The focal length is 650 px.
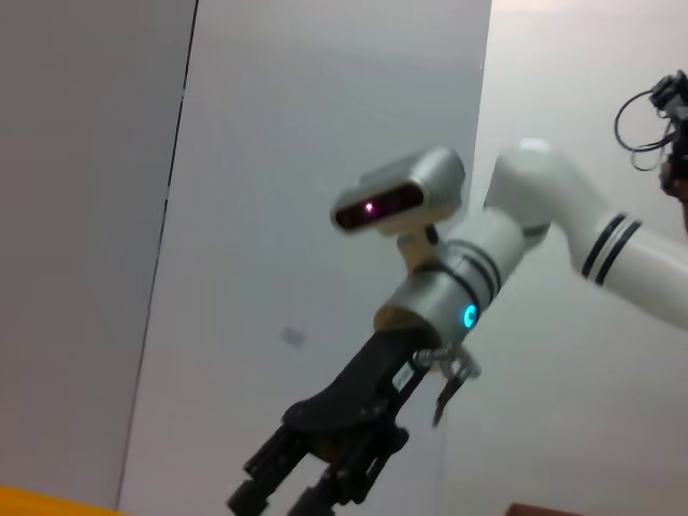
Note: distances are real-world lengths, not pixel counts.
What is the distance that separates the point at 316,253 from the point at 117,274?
0.253 m

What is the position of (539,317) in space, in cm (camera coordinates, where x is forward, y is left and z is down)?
(182.9, -56.2, 15.8)

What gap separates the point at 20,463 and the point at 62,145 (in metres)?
0.322

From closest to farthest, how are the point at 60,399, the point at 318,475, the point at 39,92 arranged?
the point at 39,92 < the point at 60,399 < the point at 318,475

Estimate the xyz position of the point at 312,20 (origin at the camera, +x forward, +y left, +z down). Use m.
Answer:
(0.901, 0.033, -0.328)

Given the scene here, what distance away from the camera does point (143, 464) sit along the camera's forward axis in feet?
2.861

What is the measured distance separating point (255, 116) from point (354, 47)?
0.536 feet

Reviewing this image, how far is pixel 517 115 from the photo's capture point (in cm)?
181.7

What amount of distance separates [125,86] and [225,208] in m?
0.204

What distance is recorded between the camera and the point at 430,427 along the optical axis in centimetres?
84.3

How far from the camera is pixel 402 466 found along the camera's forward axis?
2.754 feet

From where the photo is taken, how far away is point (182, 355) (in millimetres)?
880

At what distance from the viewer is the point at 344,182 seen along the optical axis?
34.71 inches

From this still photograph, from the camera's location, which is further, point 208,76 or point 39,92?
point 208,76

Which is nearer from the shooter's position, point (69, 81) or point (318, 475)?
point (69, 81)

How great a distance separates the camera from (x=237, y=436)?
863 millimetres

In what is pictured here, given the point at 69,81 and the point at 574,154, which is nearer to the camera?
the point at 69,81

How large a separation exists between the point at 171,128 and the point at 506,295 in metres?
1.210

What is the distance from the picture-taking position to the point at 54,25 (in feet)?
2.055

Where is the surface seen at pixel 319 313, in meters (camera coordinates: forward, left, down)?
(0.869, 0.023, 0.070)

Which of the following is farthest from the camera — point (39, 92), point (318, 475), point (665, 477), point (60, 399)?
point (665, 477)

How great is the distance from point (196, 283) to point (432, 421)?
361 millimetres

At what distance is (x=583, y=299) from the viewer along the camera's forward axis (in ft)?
5.983
